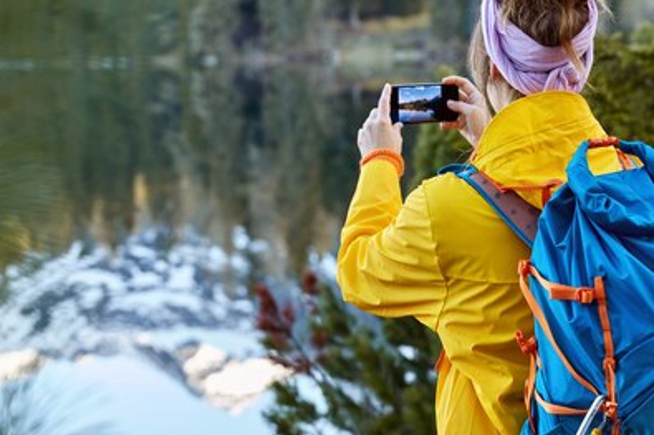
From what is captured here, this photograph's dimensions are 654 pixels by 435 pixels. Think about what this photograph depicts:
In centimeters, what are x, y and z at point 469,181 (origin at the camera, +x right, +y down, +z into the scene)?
(19, -5, 160)

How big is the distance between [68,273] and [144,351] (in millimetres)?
9455

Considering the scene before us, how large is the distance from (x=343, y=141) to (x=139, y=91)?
19518 millimetres

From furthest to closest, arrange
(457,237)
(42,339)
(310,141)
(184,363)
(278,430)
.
(310,141) > (184,363) > (278,430) > (457,237) > (42,339)

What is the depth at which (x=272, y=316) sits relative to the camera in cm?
444

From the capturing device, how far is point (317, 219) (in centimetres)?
1452

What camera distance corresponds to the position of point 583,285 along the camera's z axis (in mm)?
1446

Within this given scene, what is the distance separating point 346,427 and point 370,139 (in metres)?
2.85

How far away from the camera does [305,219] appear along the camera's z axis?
579 inches

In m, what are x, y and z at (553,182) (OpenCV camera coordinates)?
(0.30, -0.05, 1.60)

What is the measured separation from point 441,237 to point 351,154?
52.7 feet

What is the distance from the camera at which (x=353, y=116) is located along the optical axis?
22.5m

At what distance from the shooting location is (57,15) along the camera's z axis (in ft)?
2.00

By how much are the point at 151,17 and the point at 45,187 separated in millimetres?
114

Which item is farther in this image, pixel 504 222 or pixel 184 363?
pixel 184 363

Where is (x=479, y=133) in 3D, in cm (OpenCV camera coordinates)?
(23, -13, 183)

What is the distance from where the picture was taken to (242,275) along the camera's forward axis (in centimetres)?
1301

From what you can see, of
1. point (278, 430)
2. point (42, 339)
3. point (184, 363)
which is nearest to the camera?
point (42, 339)

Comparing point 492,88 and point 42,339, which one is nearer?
point 42,339

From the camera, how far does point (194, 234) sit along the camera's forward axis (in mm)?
15490

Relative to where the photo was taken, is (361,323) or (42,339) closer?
(42,339)

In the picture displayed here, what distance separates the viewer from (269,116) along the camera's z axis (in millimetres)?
25935

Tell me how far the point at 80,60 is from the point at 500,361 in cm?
108
